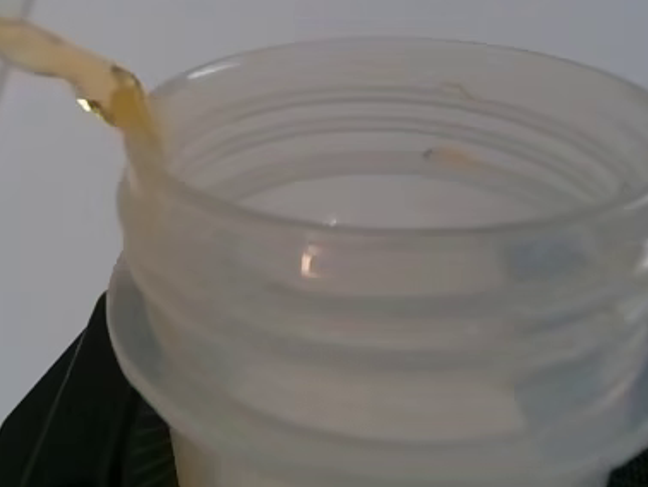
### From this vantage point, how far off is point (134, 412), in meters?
~0.065 m

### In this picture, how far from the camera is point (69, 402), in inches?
~2.6 in

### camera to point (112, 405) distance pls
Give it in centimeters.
~6.5 cm

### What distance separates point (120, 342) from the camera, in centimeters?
~7.1 cm

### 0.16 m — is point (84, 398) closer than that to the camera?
Yes

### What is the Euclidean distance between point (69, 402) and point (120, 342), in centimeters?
~0.8 cm

